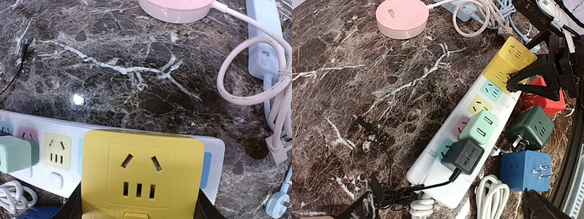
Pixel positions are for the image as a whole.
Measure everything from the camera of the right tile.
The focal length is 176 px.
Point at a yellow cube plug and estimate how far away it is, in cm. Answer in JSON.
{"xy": [509, 59], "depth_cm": 23.6}
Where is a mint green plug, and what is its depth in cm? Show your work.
Pixel: (480, 127)
Opposite edges: (468, 121), (490, 137)
Apparent size = √((490 - 468)² + (137 - 121)²) = 27 px
Real size ≈ 3.3 cm
Distance from the camera = focal length × real size / apparent size = 176 × 3.3 / 27 = 21.5 cm
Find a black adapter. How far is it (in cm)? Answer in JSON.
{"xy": [463, 157], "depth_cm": 18.0}
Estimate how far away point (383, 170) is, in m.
0.22
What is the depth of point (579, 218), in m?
0.28
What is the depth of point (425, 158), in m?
0.22
